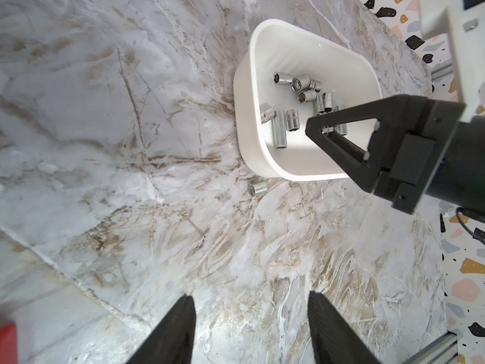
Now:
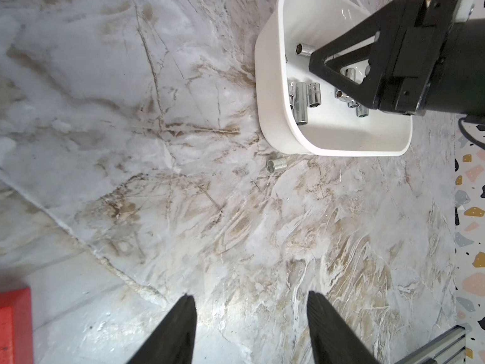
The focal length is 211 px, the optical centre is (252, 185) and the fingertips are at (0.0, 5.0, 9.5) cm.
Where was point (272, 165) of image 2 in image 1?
[253, 189]
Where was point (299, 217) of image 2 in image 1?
[282, 236]
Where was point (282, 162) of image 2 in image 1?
[262, 186]
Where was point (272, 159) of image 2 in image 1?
[253, 183]
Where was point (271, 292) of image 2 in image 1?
[255, 312]
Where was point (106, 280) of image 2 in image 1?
[91, 311]
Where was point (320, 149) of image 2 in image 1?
[298, 176]
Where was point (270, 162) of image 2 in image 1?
[251, 186]
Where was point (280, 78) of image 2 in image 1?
[254, 116]
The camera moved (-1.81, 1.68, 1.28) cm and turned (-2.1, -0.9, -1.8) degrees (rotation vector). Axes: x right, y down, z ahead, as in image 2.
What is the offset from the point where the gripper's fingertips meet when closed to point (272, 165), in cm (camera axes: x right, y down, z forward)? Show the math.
Same point in image 1: (253, 189)
Lens distortion: small
Without the rotation = (253, 189) rotated by (2.1, 0.9, 1.8) degrees = (256, 181)
Parallax in x = 256 - 272 = -16 px
Pixels from centre = 256 - 252 = 4 px
Depth = (focal length · move right - pixels from centre · move ahead) / parallax = (211 · (-1.81) - 4 · 1.28) / (-16) = (-381.91 - 5.12) / (-16) = -387.03 / (-16) = 24.2 cm
Right of the camera = (x - centre x) · depth / focal length = (272 - 252) · 24.2 / 211 = 2.3 cm
Down from the camera = (y - centre y) · depth / focal length = (165 - 185) · 24.2 / 211 = -2.3 cm
From the fingertips = (right, down, depth) - fingertips = (2.3, -2.3, 24.2) - (0.0, 5.0, 9.5) = (2.3, -7.3, 14.7) cm
Between the fingers? no
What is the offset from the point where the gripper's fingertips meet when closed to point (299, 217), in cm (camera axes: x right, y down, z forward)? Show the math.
Same point in image 1: (282, 236)
Lens distortion: small
Without the rotation = (282, 236) rotated by (2.1, 0.9, 1.8) degrees = (284, 229)
Parallax in x = 284 - 299 = -15 px
Pixels from centre = 284 - 252 = 32 px
Depth = (focal length · move right - pixels from centre · move ahead) / parallax = (211 · (-1.81) - 32 · 1.28) / (-15) = (-381.91 - 40.96) / (-15) = -422.87 / (-15) = 28.2 cm
Right of the camera ≈ 6.2 cm
Down from the camera ≈ 4.0 cm
From the fingertips = (right, down, depth) - fingertips = (6.2, 4.0, 28.2) - (0.0, 5.0, 9.5) = (6.2, -1.0, 18.7) cm
Between the fingers? no
